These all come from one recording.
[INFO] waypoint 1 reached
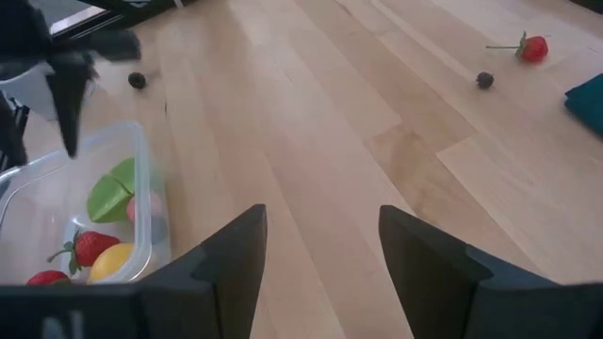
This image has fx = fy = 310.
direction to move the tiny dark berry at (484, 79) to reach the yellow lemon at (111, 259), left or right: left
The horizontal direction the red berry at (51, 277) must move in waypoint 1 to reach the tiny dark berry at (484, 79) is right.
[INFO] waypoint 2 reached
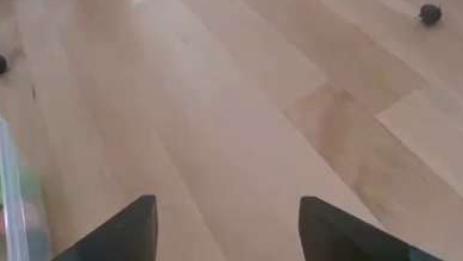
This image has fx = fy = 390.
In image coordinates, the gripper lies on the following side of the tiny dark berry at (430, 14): left.
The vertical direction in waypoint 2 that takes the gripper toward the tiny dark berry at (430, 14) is up.
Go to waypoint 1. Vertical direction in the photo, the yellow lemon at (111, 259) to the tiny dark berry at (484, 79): up.
